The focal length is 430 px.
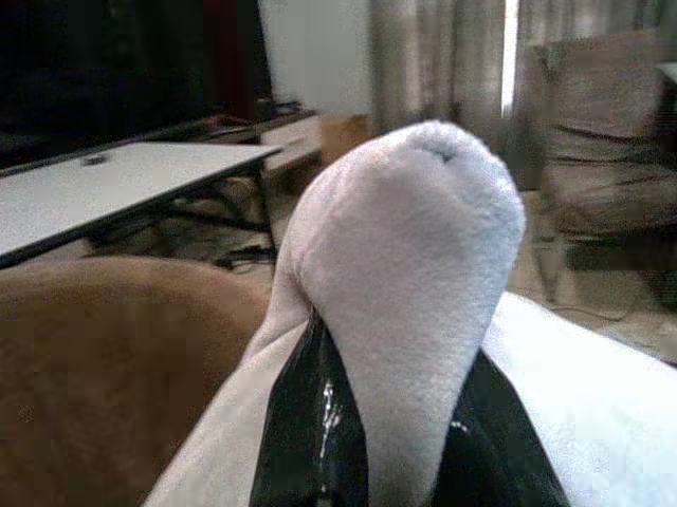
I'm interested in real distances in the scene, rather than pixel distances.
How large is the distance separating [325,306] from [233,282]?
0.552 meters

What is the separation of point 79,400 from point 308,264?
0.601 meters

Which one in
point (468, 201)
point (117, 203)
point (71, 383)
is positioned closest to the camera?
point (468, 201)

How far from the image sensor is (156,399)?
0.548m

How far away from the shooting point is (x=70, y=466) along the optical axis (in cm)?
53.7

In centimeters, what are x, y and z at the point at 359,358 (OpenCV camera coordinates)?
(0.3, 1.4, 6.0)

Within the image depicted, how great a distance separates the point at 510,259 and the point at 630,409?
0.060 meters

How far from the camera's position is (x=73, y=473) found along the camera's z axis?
0.538 metres

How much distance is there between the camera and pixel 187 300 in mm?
562

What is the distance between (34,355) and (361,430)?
61.9 cm

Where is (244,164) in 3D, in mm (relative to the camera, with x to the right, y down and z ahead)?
(-232, -220, 1051)

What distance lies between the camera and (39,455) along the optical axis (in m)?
0.526

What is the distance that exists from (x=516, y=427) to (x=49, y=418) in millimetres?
632

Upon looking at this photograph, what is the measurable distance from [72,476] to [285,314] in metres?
0.594

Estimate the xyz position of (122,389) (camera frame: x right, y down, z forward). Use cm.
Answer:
(-27.9, 17.2, 55.3)

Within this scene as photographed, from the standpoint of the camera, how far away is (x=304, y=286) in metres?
0.068

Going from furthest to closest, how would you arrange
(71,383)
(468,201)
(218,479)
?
(71,383) → (218,479) → (468,201)

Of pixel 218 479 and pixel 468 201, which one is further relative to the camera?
pixel 218 479

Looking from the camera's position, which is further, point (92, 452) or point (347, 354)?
point (92, 452)

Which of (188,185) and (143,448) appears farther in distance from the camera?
(188,185)

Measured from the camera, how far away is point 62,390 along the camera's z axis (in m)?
0.538

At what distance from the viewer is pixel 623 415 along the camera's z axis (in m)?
0.092

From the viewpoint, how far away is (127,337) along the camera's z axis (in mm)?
557
